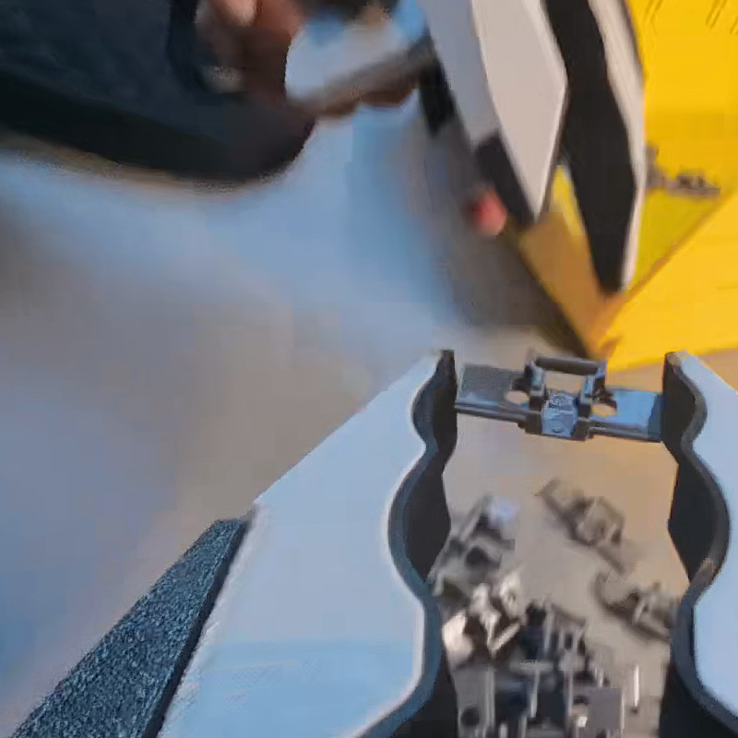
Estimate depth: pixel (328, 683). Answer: Pixel (328, 683) sits about 73 mm away.
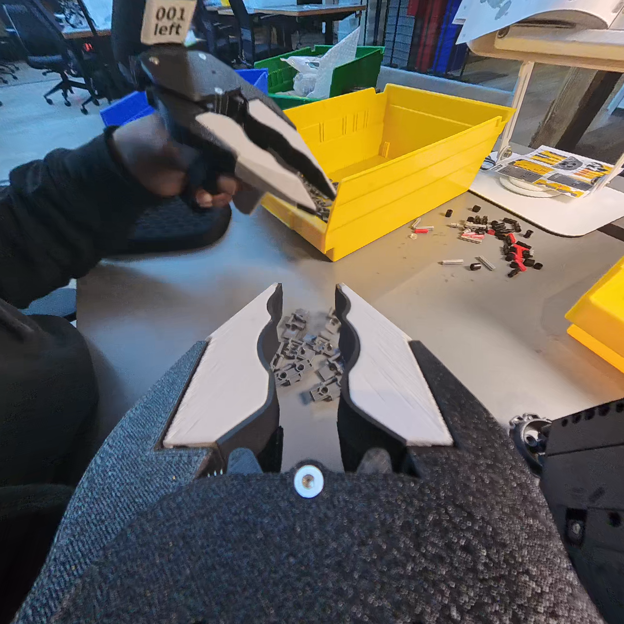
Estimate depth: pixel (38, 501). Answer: Pixel (38, 501) sits about 137 mm away.
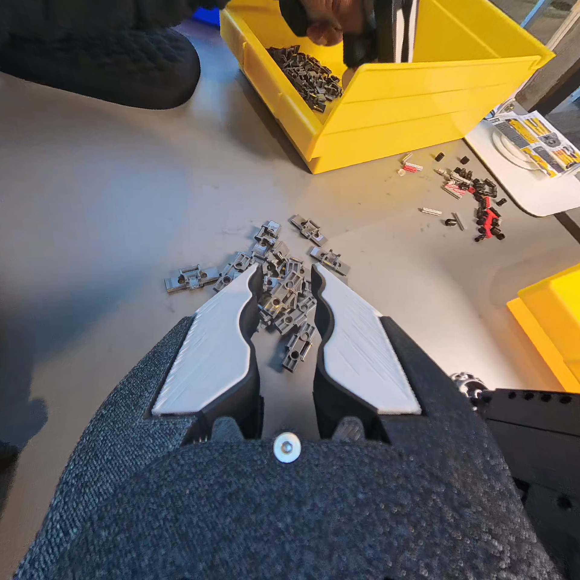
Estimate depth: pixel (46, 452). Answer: Pixel (46, 452) sits about 130 mm away.
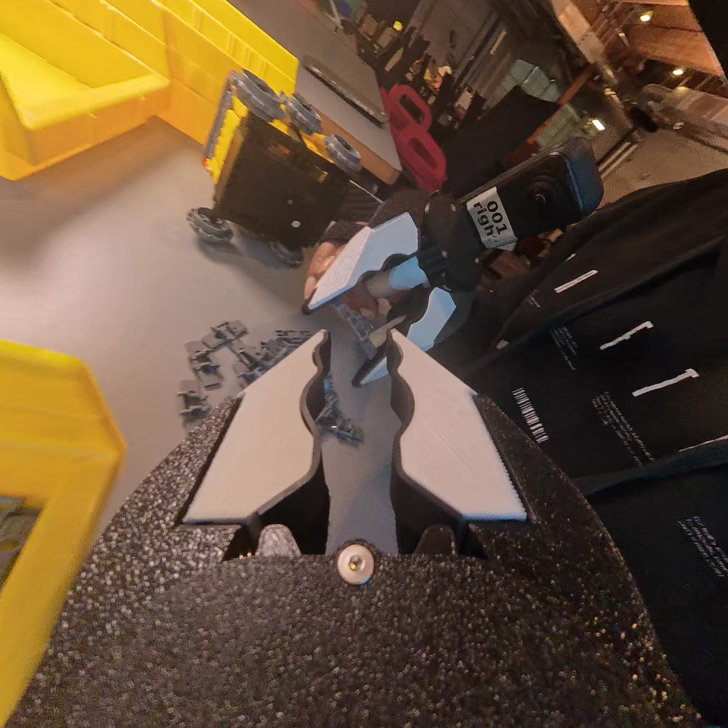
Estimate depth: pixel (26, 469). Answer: Pixel (26, 469) sits about 125 mm away.
